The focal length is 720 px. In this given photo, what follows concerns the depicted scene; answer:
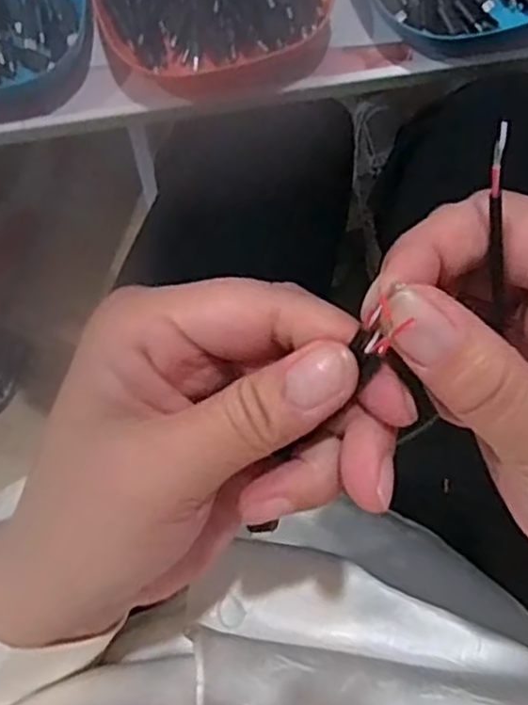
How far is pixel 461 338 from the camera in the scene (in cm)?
16.3

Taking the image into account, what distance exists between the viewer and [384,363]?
7.01 inches

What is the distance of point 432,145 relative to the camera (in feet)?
1.450

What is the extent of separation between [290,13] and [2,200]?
0.578 m

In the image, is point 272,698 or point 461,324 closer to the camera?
point 461,324

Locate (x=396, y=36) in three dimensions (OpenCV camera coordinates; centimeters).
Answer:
(8.1, -19.2, 41.9)

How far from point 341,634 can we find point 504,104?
1.057 feet

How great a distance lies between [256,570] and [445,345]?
163 mm

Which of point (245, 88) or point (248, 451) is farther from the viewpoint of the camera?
point (245, 88)

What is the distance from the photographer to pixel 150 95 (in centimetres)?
42.5

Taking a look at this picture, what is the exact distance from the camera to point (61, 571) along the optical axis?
0.192 metres

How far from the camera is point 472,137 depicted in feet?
1.455

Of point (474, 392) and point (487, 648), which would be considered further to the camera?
point (487, 648)

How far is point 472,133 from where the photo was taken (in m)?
0.443

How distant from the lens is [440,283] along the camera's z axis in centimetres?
17.6

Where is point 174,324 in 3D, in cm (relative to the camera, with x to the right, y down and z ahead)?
(-2.3, -0.8, 18.6)

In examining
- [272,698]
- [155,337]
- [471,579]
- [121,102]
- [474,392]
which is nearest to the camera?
[474,392]

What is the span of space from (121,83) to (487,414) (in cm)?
34.4

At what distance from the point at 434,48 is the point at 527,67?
0.061 meters

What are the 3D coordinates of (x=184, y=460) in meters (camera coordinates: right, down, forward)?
(-0.019, 0.026, 0.179)

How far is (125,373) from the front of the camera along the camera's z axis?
18.6cm

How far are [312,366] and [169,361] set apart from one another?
0.037 metres

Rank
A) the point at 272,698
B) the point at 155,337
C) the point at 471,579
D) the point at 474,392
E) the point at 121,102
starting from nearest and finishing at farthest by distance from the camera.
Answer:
the point at 474,392 → the point at 155,337 → the point at 272,698 → the point at 471,579 → the point at 121,102
